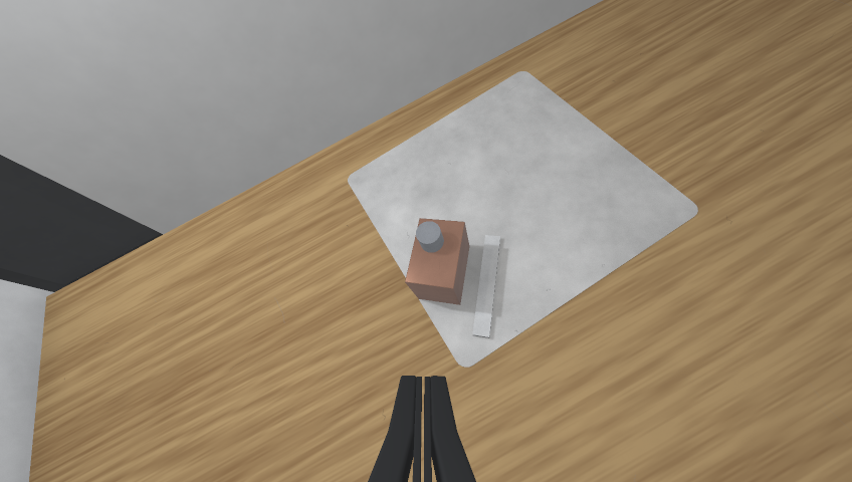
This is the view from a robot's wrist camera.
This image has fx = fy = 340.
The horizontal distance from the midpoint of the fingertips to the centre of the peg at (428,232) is 13.7 centimeters.
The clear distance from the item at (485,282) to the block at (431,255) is 1.6 centimeters.
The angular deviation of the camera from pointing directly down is 28 deg.
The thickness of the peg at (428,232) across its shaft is 2.3 centimeters.
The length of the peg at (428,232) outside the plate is 2.0 centimeters.
